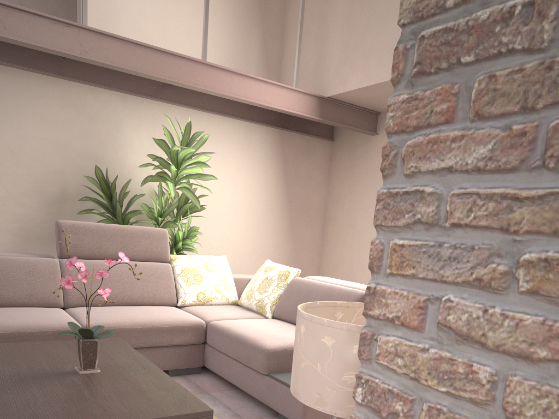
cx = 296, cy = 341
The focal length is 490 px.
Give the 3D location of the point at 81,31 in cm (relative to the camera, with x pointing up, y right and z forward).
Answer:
(209, -145, 334)

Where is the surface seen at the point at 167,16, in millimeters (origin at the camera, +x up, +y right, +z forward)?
(2869, -1136, 4358)

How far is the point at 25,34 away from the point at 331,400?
3.47 meters

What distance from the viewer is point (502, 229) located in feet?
2.14

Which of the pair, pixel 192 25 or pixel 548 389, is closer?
pixel 548 389

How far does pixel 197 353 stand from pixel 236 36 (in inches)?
131

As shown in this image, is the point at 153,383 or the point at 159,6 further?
the point at 159,6

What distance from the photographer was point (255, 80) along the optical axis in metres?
4.11

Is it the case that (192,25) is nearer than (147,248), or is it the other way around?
(147,248)

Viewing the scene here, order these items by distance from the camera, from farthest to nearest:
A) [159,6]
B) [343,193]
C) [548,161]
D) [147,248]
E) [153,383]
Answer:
[343,193] > [159,6] > [147,248] > [153,383] > [548,161]

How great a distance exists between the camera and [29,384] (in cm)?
190

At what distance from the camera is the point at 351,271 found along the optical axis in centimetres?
537

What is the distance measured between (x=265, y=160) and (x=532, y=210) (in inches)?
191

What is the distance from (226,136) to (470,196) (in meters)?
4.59

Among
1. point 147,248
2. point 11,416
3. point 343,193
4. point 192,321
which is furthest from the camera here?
point 343,193

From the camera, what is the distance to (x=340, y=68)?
14.2 ft

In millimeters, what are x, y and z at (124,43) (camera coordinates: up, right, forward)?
(2107, -1217, 3499)

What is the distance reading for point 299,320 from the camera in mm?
1155

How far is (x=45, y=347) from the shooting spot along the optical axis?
243cm

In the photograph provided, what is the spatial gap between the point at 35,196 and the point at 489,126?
4207 millimetres

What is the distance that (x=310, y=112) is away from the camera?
14.7 feet

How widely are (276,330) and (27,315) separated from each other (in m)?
1.47

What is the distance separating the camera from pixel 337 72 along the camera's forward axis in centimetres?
438
